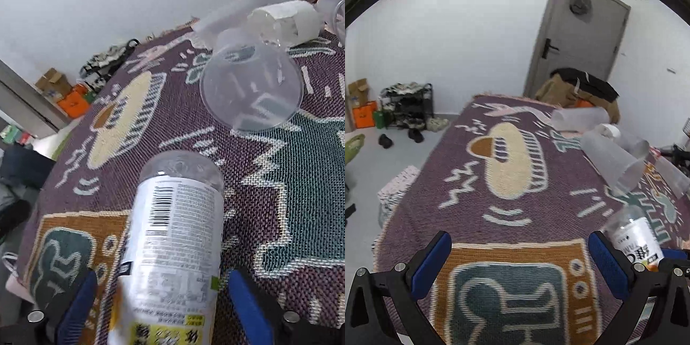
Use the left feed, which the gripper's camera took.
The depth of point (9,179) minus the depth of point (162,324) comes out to one thousand two hundred one millimetres.
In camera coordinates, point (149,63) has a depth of four hundred twenty-eight millimetres.
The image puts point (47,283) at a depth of two hundred twenty millimetres.
